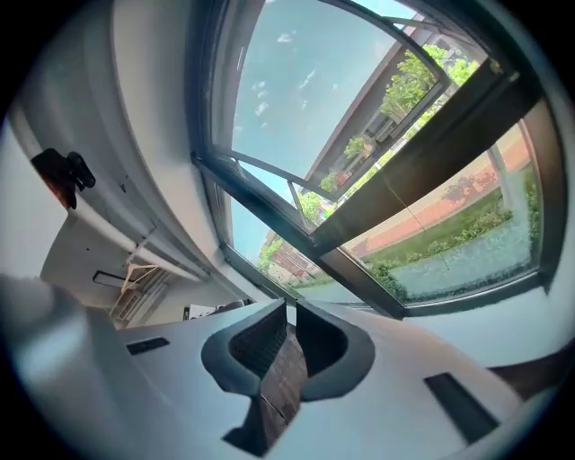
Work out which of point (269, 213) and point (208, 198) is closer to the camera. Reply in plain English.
Point (269, 213) sits closer.

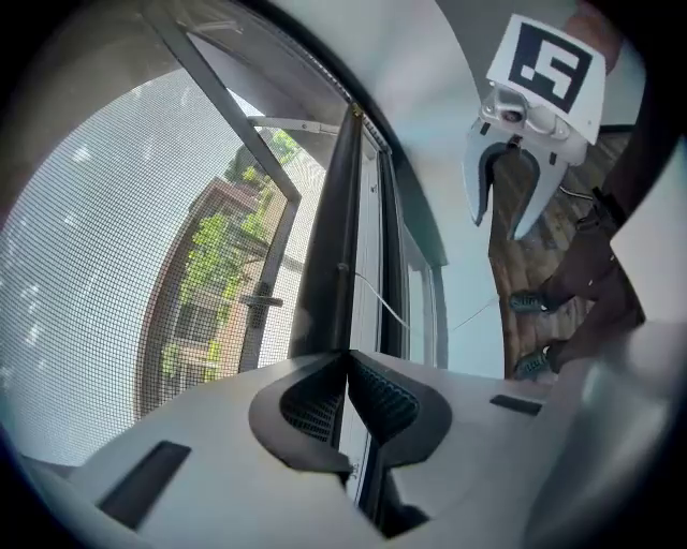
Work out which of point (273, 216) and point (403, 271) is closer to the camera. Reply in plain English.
Point (403, 271) sits closer.

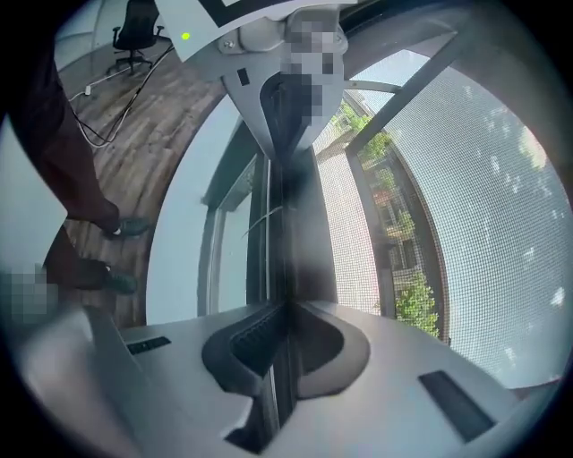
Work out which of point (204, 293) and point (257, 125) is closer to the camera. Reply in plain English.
Point (257, 125) sits closer.

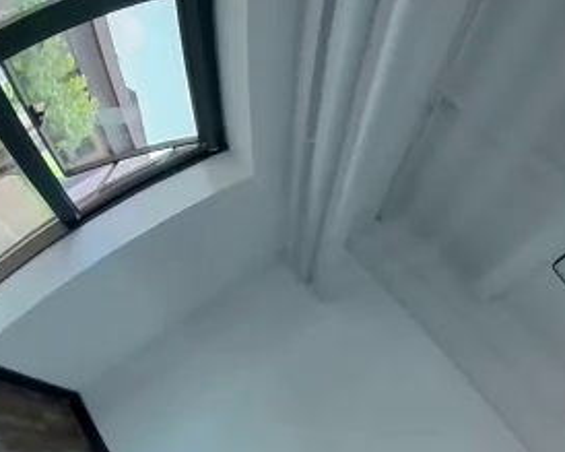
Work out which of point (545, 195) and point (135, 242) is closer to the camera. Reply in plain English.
Point (135, 242) sits closer.

